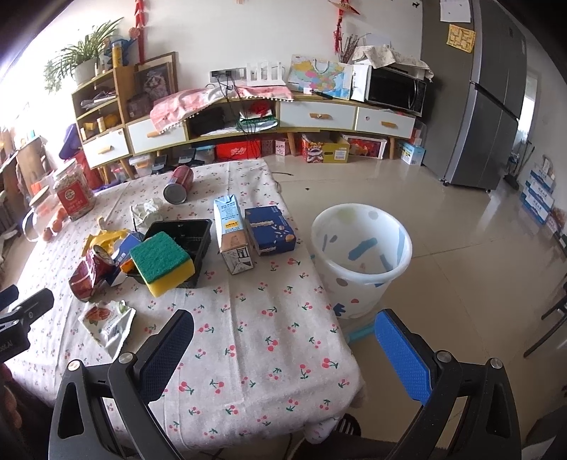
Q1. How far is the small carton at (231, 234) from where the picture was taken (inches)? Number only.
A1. 10.5

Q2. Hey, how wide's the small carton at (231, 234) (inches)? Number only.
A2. 1.4

